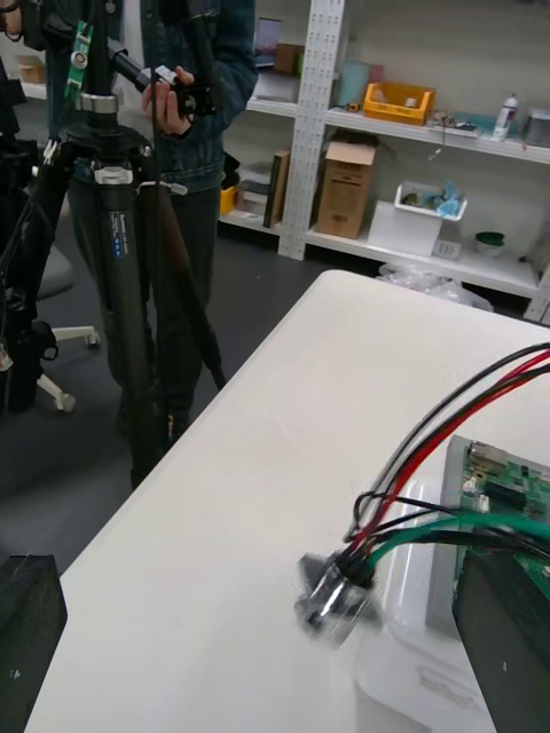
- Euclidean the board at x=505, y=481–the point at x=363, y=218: 258cm.
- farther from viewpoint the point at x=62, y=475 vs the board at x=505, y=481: The point at x=62, y=475.
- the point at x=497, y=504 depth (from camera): 32cm.
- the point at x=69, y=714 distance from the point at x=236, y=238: 282cm.
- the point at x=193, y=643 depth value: 36cm.
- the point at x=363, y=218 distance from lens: 270cm.
